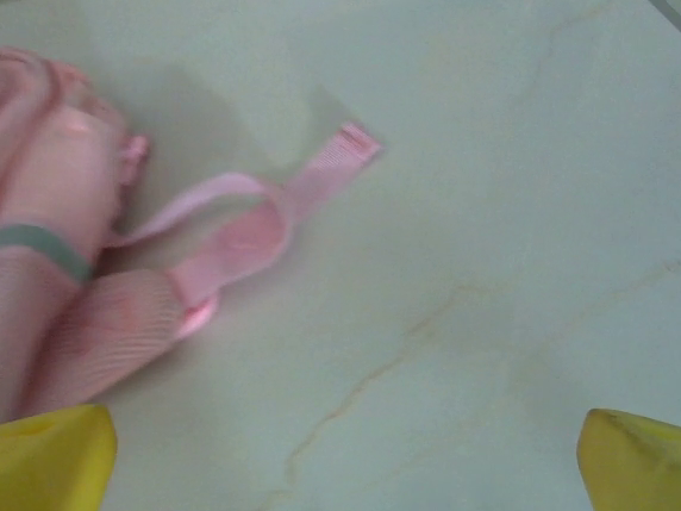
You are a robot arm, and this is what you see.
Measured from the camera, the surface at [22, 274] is 180 millimeters away.
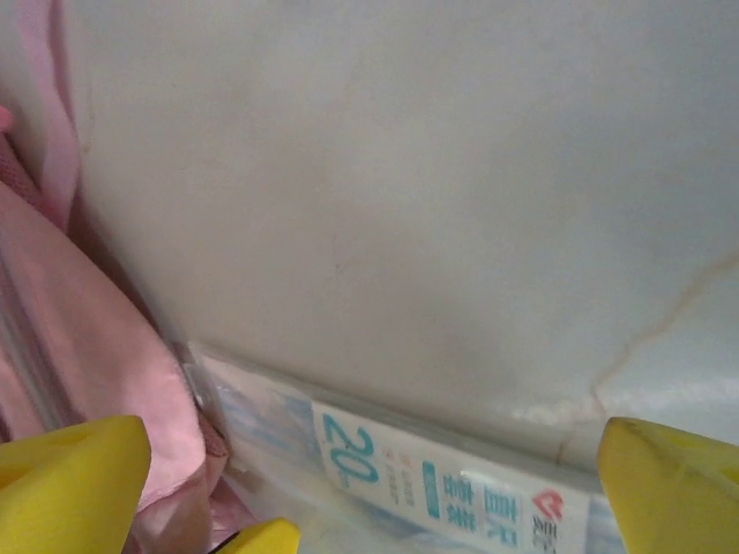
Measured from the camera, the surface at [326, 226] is 161 millimeters away.
